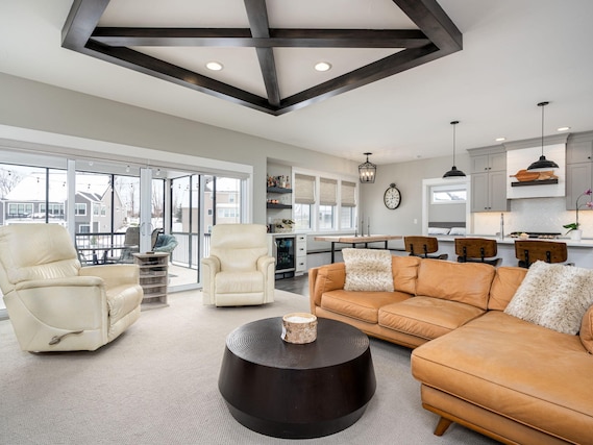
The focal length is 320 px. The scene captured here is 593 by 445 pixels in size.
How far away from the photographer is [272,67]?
3.12 m

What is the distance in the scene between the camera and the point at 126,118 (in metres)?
4.33

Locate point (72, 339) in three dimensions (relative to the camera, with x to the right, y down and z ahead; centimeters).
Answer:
(-181, 94, 261)

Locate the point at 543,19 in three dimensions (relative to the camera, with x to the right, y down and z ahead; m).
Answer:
(1.86, -1.53, 2.40)

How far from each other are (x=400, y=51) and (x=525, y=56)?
1.17m

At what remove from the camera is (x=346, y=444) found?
158cm

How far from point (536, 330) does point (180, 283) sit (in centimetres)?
462

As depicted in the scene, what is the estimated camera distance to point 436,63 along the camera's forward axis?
122 inches

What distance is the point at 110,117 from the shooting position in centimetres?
420

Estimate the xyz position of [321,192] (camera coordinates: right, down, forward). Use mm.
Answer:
(602, -720, 7642)

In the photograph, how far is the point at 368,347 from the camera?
1882 mm

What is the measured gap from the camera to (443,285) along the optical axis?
2.90 metres

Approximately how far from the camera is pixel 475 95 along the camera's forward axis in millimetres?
3868

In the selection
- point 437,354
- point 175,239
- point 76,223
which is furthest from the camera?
point 175,239

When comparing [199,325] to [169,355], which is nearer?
[169,355]

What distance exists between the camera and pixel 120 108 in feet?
14.0

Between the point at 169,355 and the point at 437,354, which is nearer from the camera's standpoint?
the point at 437,354

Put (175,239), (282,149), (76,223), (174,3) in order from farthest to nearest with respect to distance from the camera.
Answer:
(282,149) > (175,239) > (76,223) > (174,3)

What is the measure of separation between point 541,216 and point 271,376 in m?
6.56

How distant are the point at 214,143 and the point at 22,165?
2.45 metres

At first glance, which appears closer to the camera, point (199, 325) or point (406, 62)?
point (406, 62)

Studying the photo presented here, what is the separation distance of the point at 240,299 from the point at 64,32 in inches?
120

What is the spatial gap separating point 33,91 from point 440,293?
4.82m
